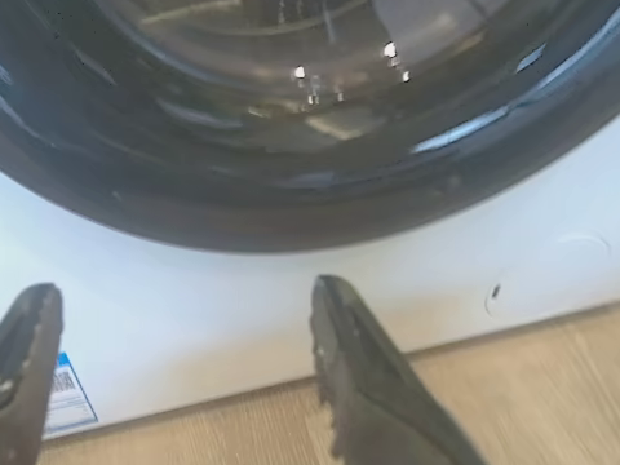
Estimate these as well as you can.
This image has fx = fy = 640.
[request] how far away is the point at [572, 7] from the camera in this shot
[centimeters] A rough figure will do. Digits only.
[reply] 37
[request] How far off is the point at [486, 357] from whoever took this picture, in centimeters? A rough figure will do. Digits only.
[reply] 65
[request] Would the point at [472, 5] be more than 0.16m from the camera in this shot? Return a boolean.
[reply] true
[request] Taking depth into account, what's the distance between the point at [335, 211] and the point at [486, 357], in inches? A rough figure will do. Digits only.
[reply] 12
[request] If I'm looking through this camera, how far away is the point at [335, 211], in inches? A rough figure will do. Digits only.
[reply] 16
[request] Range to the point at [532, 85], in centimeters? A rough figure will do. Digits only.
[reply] 39
